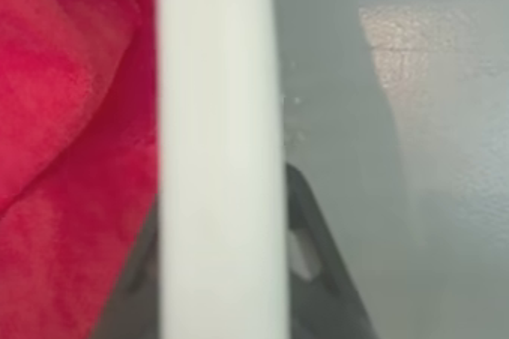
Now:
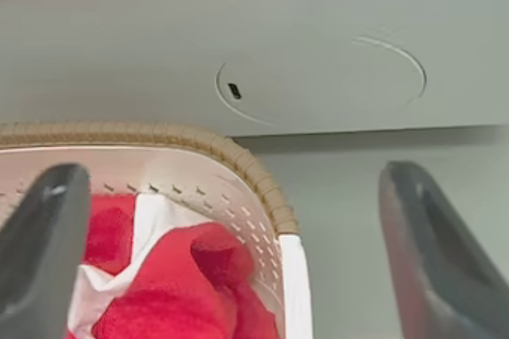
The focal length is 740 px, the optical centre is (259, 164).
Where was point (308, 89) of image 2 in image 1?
out of view
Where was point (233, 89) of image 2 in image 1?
out of view
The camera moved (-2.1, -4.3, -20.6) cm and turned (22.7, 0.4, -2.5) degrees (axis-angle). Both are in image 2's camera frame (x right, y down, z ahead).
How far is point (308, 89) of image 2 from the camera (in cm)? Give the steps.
In image 1: out of view, so can't triangulate
Estimated depth ≈ 41.4 cm
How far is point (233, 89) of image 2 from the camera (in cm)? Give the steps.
In image 1: out of view, so can't triangulate
Estimated depth ≈ 41.6 cm
